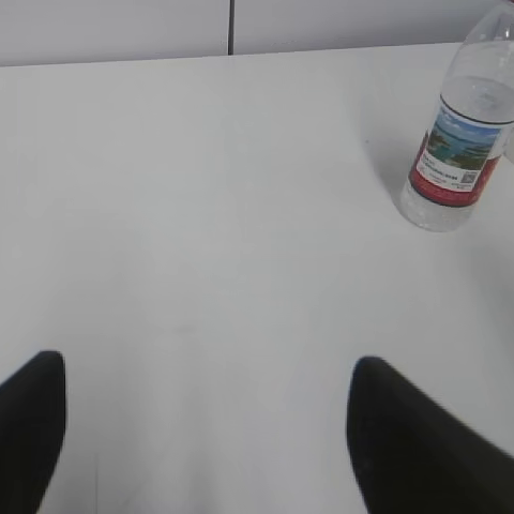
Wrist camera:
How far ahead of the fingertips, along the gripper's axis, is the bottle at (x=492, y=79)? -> About 29.0 cm.
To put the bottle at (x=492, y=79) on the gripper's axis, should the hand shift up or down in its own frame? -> Up.
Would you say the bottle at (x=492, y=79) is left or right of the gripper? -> Right.
